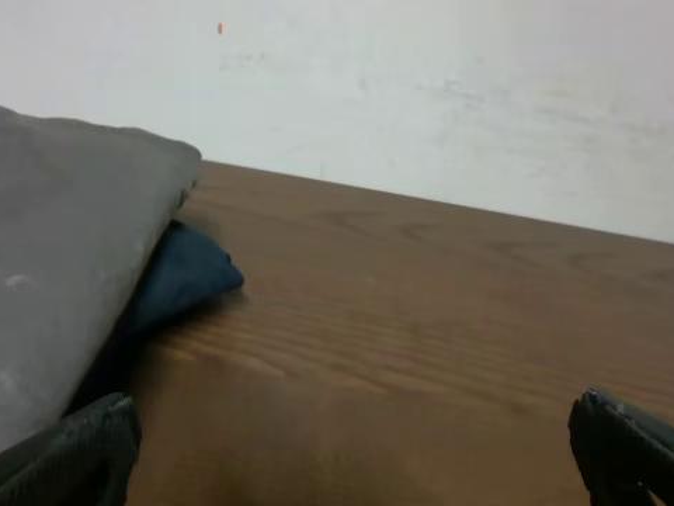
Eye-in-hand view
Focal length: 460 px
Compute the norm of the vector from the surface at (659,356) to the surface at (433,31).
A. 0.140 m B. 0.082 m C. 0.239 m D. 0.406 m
D
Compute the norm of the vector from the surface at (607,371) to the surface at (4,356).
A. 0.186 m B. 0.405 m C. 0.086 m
B
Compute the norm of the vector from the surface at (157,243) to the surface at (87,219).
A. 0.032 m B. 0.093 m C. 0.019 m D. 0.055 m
D
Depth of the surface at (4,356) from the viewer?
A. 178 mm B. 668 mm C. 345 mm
A
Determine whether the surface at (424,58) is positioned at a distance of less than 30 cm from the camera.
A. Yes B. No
B
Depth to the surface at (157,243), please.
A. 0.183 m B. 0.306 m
B
